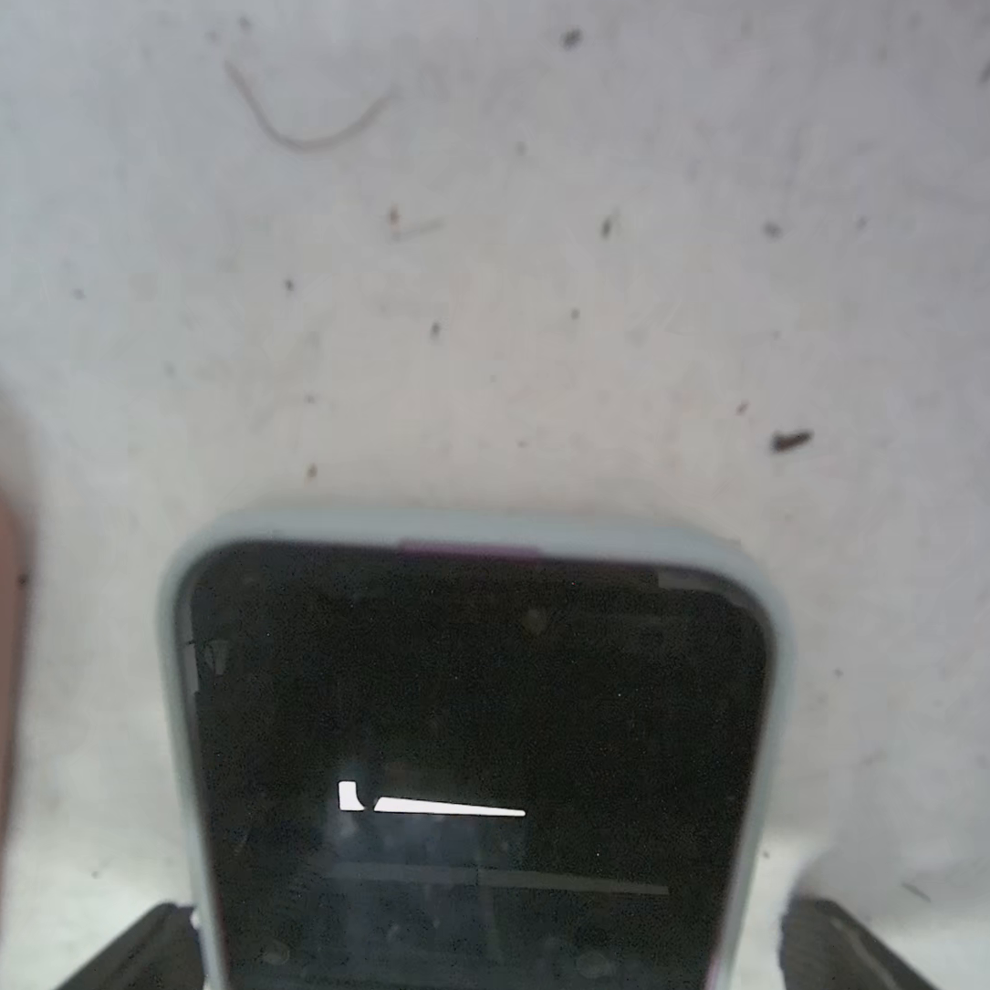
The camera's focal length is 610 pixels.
offset from gripper axis to the phone seen at <474, 724> - 0.4 cm left; 3.4 cm up
